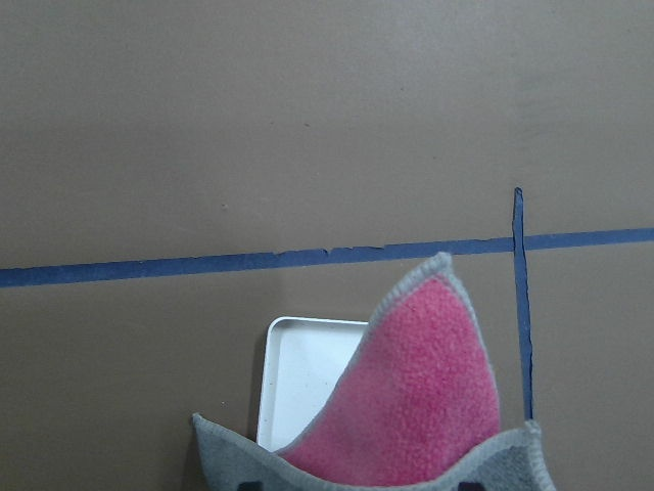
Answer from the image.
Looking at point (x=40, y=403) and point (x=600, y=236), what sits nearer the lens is point (x=40, y=403).
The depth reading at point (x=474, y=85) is 0.319 meters.
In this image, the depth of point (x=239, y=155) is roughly 0.282 meters.
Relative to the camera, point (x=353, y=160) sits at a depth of 0.298 meters.
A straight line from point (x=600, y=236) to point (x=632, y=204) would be 0.037 meters long.
